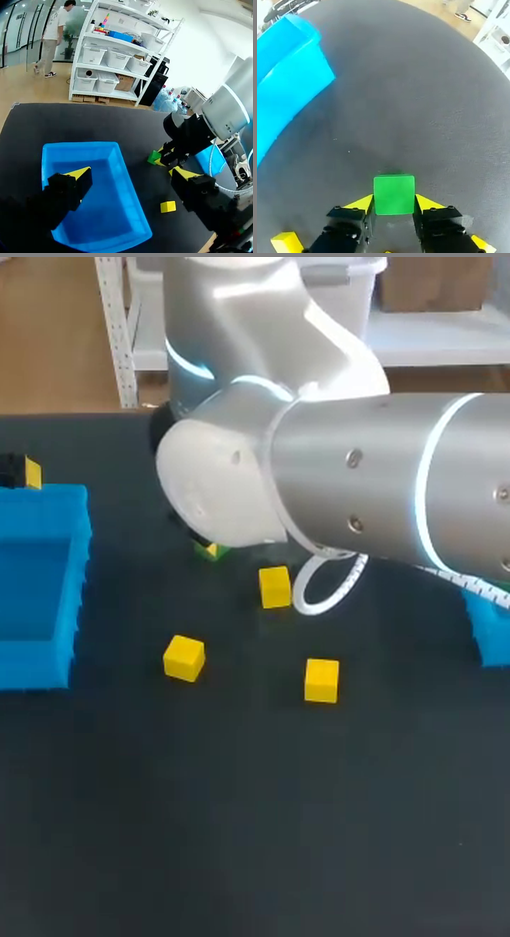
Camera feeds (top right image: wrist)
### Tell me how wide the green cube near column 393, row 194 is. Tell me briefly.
About 3.0 cm across.

